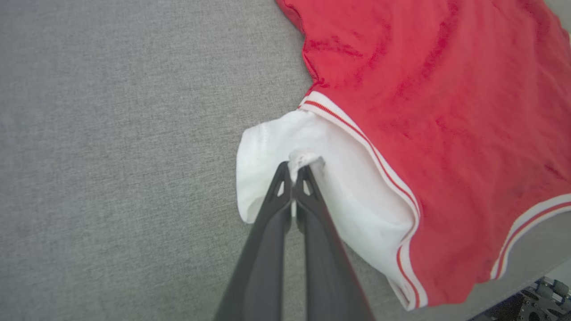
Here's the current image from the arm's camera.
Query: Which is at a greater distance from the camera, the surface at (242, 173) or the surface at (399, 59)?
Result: The surface at (399, 59).
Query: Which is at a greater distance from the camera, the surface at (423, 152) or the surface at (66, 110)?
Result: The surface at (423, 152).
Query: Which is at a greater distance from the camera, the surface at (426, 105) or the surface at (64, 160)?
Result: The surface at (426, 105).
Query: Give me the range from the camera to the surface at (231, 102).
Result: 146 mm.
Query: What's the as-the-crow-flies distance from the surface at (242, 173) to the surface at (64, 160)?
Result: 103 mm.
